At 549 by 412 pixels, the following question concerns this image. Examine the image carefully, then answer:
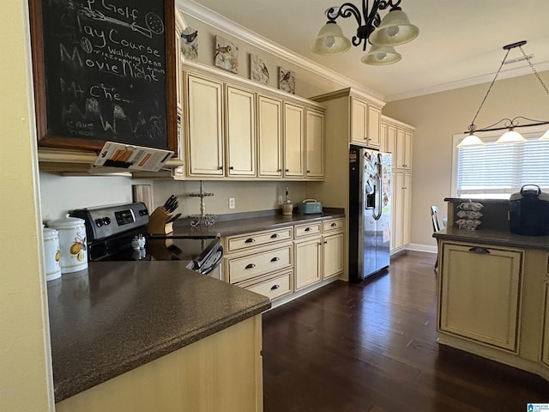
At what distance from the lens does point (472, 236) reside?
2127mm

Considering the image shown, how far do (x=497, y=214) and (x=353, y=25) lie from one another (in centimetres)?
237

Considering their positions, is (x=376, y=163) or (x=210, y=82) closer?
(x=210, y=82)

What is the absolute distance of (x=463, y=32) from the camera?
3.23m

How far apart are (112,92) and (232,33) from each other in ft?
8.44

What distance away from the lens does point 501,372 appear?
1934 millimetres

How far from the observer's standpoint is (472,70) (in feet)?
14.4

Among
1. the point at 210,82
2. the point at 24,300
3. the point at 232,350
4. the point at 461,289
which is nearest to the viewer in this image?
the point at 24,300

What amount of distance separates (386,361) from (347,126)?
8.81 ft

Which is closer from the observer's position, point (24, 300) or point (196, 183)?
point (24, 300)

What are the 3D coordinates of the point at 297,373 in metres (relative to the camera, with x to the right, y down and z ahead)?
(0.16, 1.15, 1.94)

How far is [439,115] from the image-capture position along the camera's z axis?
511cm

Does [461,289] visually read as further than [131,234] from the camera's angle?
Yes

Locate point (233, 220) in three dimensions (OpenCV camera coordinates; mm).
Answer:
(-459, 160, 3189)

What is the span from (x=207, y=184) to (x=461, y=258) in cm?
240

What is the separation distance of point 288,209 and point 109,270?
254cm

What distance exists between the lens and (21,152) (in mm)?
448

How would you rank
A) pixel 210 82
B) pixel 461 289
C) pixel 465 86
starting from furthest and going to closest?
pixel 465 86, pixel 210 82, pixel 461 289

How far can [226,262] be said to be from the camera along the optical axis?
2.44m

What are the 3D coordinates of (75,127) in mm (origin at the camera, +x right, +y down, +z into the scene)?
(-637, -252, 908)

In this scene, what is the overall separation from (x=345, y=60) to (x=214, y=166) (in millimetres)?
2660

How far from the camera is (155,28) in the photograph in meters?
1.14

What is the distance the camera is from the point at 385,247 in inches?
163
